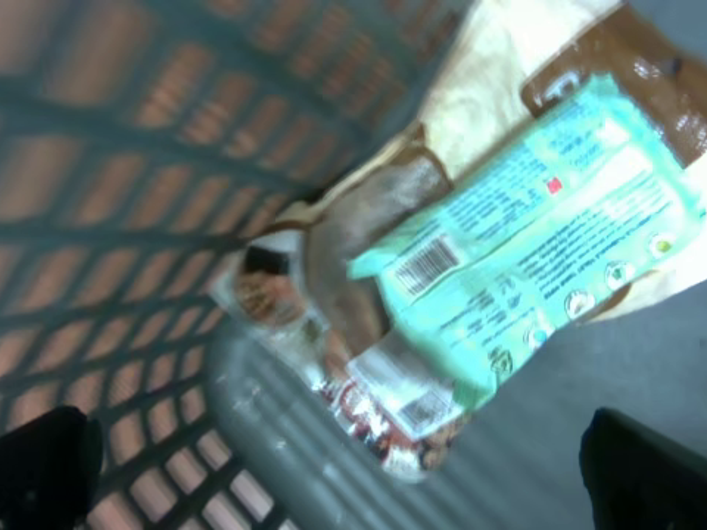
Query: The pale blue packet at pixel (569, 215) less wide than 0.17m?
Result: yes
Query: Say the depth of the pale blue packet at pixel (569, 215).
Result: About 19.1cm.
